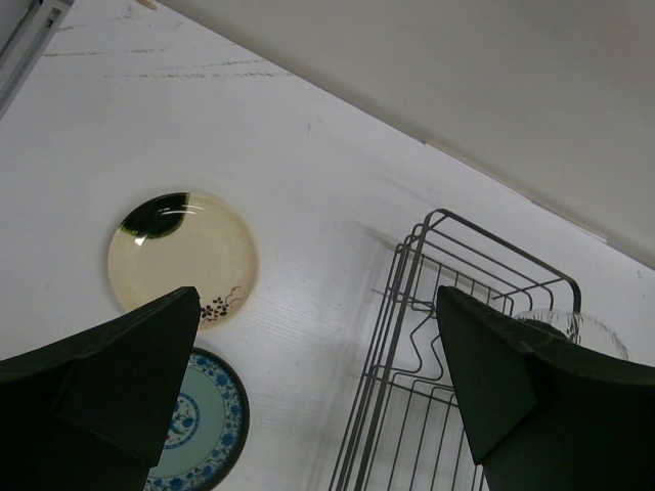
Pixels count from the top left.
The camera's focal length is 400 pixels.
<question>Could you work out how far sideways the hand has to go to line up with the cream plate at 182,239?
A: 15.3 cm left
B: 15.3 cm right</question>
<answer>A</answer>
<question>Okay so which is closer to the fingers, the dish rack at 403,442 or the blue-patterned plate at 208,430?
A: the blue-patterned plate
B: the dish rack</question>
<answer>A</answer>
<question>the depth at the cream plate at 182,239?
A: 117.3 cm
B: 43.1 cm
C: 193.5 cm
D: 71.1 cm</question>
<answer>B</answer>
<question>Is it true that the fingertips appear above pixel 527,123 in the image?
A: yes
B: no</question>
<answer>B</answer>
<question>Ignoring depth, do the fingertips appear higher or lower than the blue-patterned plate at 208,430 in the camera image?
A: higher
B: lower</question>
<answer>A</answer>
